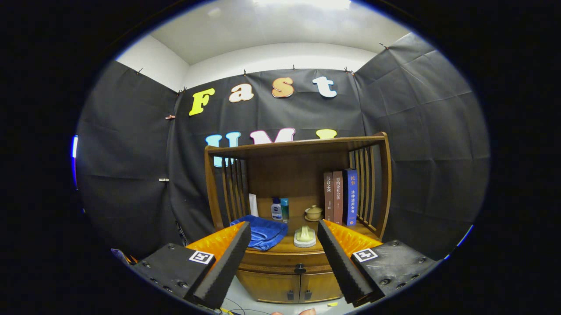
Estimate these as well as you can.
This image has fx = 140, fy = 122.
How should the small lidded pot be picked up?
Gently, keeping it upright so the lid stays on.
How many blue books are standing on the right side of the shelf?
There is one blue book.
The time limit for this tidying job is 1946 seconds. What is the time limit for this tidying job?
The time limit is 1946 seconds.
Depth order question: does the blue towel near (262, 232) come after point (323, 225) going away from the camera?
yep
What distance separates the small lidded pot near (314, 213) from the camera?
The distance between the lens and the small lidded pot near (314, 213) is 59.2 cm.
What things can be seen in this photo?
There is a wooden cabinet with books, bottles, a small lidded pot and a crumpled blue cloth, with colorful letters on a dark curtain behind it and two gripper jaws in front.
